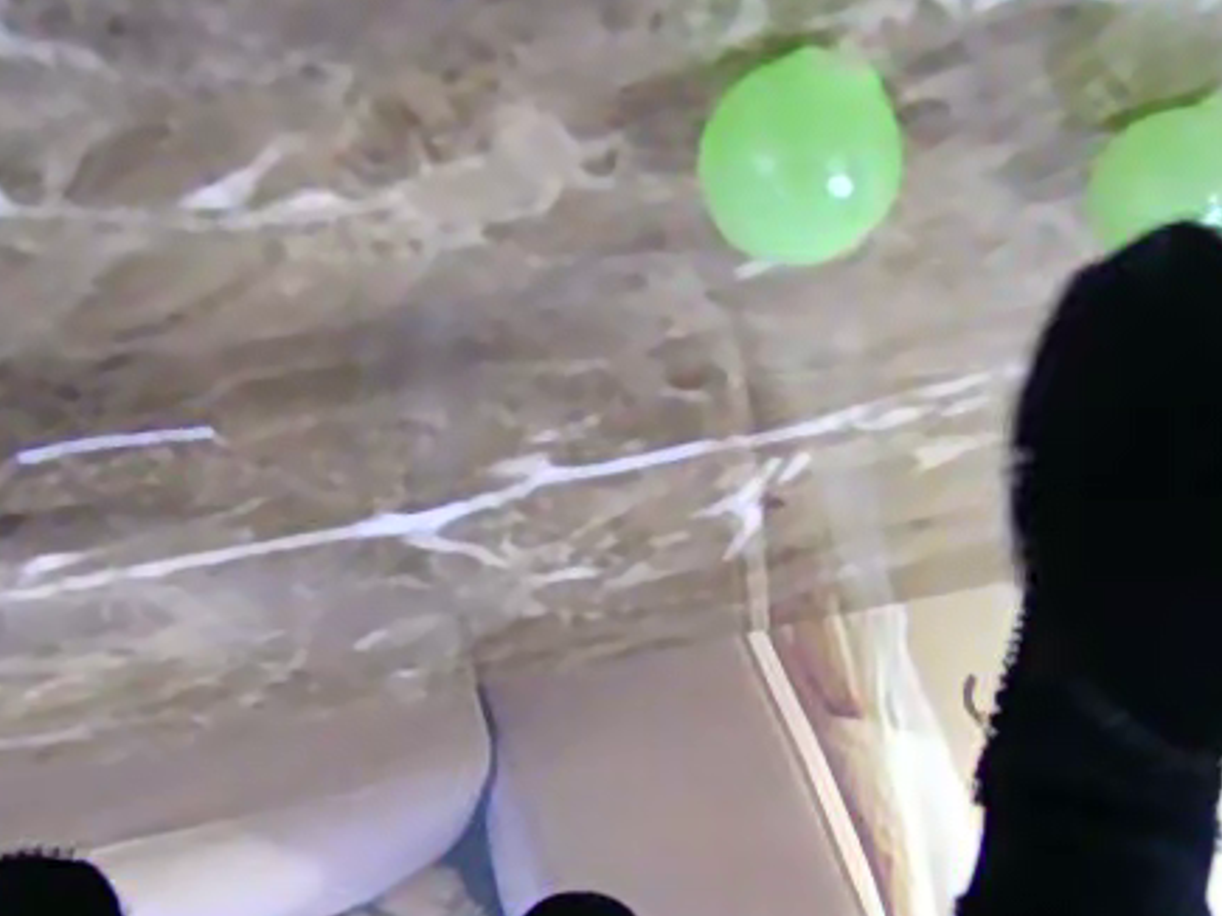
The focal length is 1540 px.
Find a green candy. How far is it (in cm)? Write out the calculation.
Position in the image: (799, 161)
Opposite edges: (702, 191), (897, 127)
Apparent size = √((897 − 702)² + (191 − 127)²) = 205 px
Real size ≈ 2.0 cm
Depth = focal length × real size ÷ apparent size = 1540 × 2.0 ÷ 205 = 15.0 cm
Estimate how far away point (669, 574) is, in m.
0.344
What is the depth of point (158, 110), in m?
0.137
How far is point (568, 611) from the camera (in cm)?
35.9
